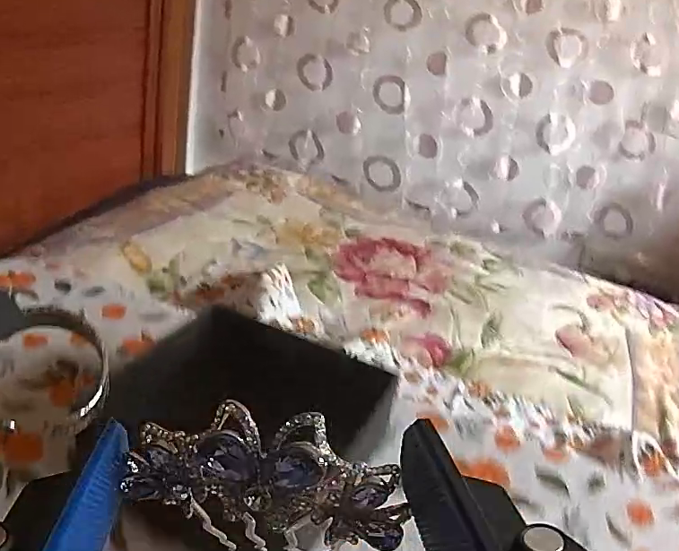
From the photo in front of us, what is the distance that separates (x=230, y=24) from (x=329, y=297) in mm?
1631

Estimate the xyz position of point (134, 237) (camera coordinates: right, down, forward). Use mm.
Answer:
(-391, -74, 1005)

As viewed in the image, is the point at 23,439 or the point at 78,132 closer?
the point at 23,439

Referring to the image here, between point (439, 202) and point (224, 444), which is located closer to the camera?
point (224, 444)

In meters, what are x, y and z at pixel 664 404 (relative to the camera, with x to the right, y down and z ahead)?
(0.619, 0.232, 0.890)

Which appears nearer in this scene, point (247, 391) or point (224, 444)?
point (224, 444)

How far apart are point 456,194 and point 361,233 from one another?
35.46 inches

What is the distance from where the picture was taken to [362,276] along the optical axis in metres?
1.153

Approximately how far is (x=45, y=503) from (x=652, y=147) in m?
2.137

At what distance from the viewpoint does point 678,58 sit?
160.1cm

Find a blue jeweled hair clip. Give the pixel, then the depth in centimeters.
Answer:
(268, 482), 11.4 centimeters

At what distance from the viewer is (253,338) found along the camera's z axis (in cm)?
33.4

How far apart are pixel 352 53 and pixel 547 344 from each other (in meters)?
1.483

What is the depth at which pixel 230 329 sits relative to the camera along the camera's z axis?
338 mm

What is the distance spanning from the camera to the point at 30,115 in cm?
96.8

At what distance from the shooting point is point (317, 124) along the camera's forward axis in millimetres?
2212

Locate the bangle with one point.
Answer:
[39,374]

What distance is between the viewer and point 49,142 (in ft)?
3.416

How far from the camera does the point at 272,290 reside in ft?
2.890

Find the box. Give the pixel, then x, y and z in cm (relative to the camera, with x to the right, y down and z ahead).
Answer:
(259, 370), at (-4.9, 5.9, 33.9)
